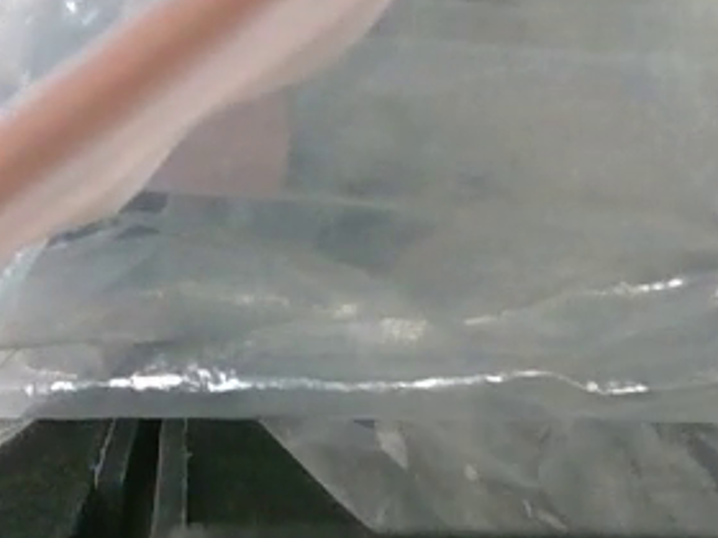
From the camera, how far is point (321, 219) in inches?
5.48

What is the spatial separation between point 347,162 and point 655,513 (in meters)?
0.060

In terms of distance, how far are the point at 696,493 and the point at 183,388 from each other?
0.227 ft

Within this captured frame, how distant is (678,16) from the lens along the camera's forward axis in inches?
5.42

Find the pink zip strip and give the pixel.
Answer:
[129,106]

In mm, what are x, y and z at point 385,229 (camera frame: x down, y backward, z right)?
(-5, -141, 3)

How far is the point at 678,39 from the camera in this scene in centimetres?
13.8

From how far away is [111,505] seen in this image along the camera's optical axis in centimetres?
8.4

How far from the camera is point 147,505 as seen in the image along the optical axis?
0.286 feet

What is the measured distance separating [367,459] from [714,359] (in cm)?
6.4

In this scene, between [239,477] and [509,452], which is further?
[509,452]

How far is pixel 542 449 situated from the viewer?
16.0cm

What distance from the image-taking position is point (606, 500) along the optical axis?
156 millimetres

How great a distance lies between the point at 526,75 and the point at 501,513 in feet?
0.211

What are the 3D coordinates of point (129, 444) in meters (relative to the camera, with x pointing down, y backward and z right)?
(0.016, -0.098, -0.021)

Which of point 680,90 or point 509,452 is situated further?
point 509,452

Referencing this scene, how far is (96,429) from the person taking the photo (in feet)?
0.334
